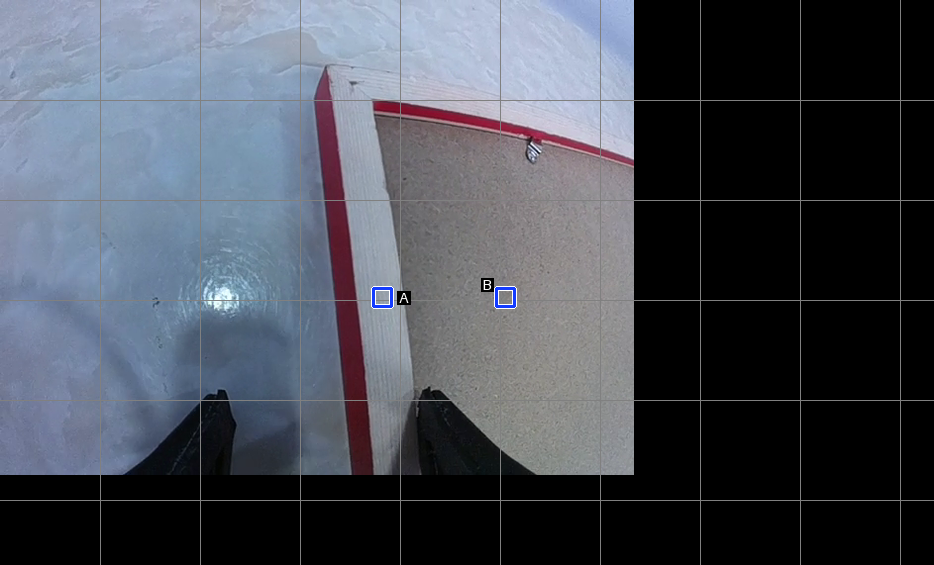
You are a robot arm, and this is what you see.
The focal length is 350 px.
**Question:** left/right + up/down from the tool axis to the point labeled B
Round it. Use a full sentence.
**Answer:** To point right at the point labeled B, I need to shift 8 cm to the right and 1 cm up.

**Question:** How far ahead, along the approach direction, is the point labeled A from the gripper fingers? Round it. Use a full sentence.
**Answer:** Only counting the approach direction, the point labeled A is forward of the fingertip plane by 2 cm.

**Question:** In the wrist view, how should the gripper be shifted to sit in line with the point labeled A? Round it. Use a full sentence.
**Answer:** Lining the jaws up with the point labeled A requires a translation of 2 cm to the right and 3 cm up.

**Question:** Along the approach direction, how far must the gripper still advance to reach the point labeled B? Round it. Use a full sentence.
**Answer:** The forward offset of the point labeled B from the gripper's fingertips along the gripper's pointing direction is 4 cm.

